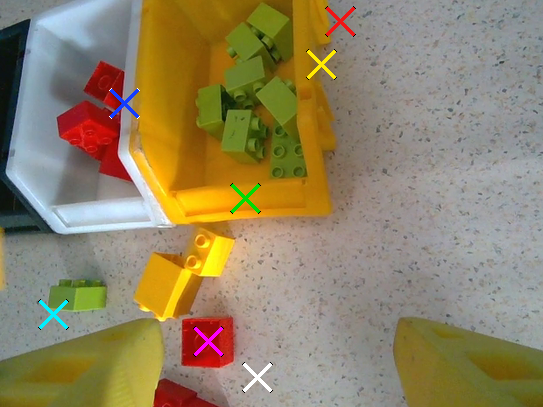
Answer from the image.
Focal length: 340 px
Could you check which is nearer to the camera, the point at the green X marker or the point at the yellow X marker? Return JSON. {"result": "point at the green X marker"}
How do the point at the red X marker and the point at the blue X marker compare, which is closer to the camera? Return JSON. {"result": "point at the blue X marker"}
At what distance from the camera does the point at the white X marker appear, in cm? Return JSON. {"result_cm": 24.0}
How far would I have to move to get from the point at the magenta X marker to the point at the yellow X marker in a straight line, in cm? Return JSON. {"result_cm": 22.5}
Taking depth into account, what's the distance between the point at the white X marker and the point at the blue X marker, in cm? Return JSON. {"result_cm": 21.0}
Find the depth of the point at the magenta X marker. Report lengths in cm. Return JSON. {"result_cm": 23.5}
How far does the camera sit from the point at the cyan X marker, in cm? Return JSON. {"result_cm": 32.1}
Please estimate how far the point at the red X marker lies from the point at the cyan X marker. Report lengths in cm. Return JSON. {"result_cm": 36.5}
